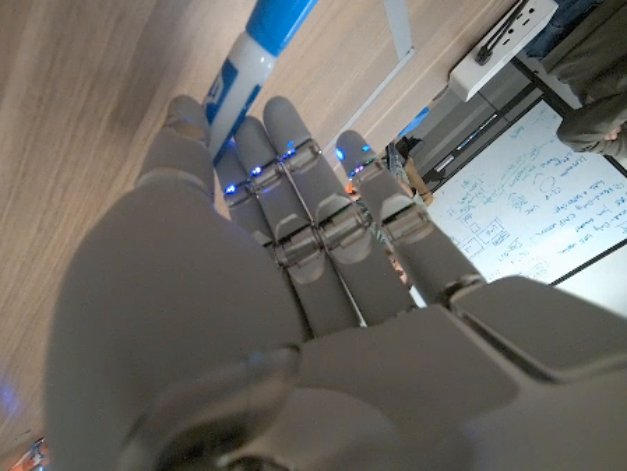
Next: the point at (559, 236) or the point at (612, 140), which is closer to the camera? Answer in a sentence.
Answer:
The nearer one is the point at (612, 140).
Estimate, in the real 3D scene, the distance from the point at (515, 154) to the point at (476, 200). [meters] No need to be exact. Tell me briefly.
Answer:
Close to 0.3 m.
How far is the point at (559, 236) from the point at (465, 126) (meters)? No need to be exact. Tell me briefly.
Answer:
Roughly 0.8 m in a straight line.
The point at (515, 154) or the point at (583, 53): which one is nearer the camera? Answer in a sentence.
Answer:
The point at (583, 53) is closer to the camera.
Work out how far the point at (476, 200) is from the camera's viewpoint. [meters] No need to be exact. Answer in a sentence.
Answer:
The depth is 2.1 m.
Camera-to-point at (465, 126) range (meters)? No need to be exact. Answer in a sentence.
Answer:
The point at (465, 126) sits about 2.1 m away.
Is the point at (475, 253) less than 3 m out from the lens?
Answer:
yes
Straight-line distance, the point at (583, 53) to the point at (612, 140) (meters)? No need to be exact. Tell me briefly.
Answer:
roughly 0.3 m
